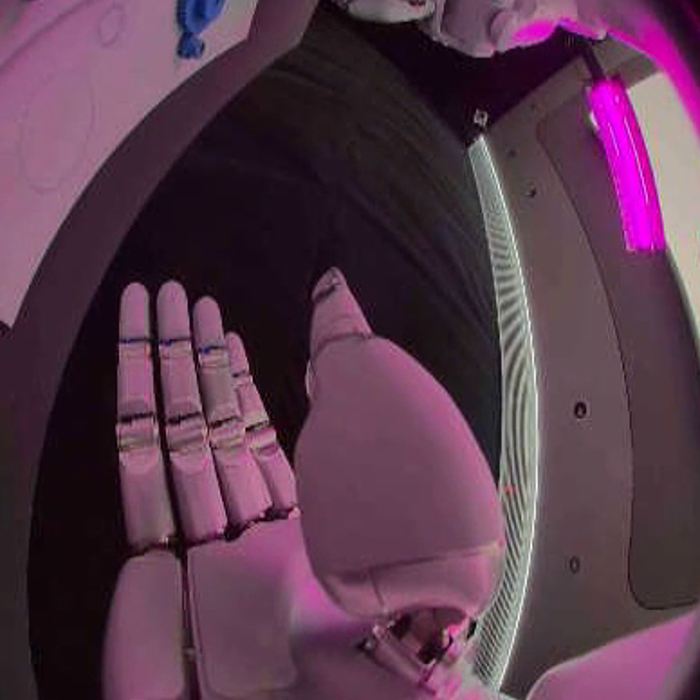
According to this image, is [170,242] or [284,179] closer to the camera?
[170,242]

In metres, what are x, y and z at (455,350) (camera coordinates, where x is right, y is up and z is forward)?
(0.457, 0.003, 1.022)

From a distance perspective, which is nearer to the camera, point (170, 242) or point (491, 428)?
point (170, 242)

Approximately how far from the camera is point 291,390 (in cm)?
57.3

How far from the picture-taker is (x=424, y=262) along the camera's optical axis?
40.11 inches

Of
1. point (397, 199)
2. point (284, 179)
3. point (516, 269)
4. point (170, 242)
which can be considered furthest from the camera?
point (516, 269)

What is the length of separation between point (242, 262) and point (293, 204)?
0.778 feet

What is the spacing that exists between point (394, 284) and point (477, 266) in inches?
31.66

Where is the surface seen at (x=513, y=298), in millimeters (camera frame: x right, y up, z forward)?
(1054, 277, 1403)

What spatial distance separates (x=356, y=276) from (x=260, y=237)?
0.310m

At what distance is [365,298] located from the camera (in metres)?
0.774

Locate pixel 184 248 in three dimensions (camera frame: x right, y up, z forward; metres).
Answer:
(-0.373, 0.200, 0.468)

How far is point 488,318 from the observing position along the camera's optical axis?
1292 mm

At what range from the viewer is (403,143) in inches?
47.35

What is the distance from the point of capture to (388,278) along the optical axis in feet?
2.819

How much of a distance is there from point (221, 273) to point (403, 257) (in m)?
0.675

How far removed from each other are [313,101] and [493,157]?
1.981 metres

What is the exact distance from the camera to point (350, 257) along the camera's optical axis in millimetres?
774

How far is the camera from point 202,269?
1.605 ft

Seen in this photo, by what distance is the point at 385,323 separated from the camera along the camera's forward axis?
2.648 feet

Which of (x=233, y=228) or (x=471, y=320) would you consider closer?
(x=233, y=228)

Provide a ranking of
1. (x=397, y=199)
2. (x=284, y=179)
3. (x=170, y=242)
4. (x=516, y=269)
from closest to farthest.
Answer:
(x=170, y=242), (x=284, y=179), (x=397, y=199), (x=516, y=269)

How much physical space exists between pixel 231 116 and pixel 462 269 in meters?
1.170
